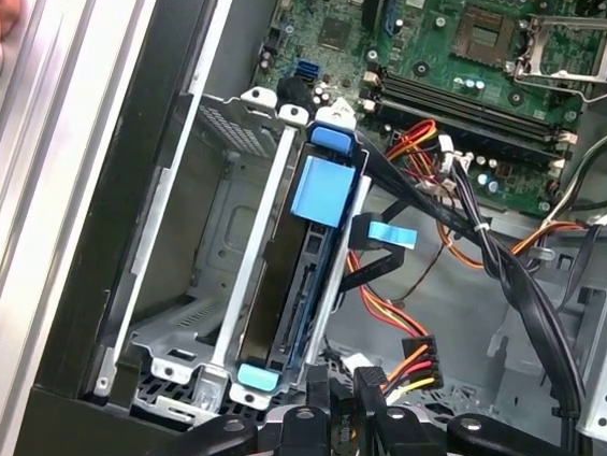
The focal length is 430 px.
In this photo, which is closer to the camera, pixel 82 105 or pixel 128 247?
pixel 128 247

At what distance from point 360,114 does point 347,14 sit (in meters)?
0.079

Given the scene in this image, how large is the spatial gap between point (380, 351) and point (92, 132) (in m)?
0.291

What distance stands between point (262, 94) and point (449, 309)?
235mm

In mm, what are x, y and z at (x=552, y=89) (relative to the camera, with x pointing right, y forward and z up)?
(188, 312, 104)

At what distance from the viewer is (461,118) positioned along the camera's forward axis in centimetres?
31.2

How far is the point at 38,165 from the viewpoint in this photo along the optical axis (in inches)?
13.84

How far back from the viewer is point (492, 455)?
10.2 centimetres

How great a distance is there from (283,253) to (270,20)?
219 mm

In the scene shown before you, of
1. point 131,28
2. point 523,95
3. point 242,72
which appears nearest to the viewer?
point 242,72

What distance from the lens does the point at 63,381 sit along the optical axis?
0.167 meters

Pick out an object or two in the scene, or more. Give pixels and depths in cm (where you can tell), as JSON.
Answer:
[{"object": "blue-ended flat wire", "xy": [393, 236]}, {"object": "disk", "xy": [298, 298], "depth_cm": 18.6}]

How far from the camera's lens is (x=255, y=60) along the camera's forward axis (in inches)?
12.30

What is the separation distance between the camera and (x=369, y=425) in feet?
0.388

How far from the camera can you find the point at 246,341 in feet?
0.610

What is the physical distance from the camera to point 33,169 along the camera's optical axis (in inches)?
13.85

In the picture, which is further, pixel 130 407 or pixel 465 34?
pixel 465 34

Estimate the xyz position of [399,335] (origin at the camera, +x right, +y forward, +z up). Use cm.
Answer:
(7.5, 33.4, -8.4)
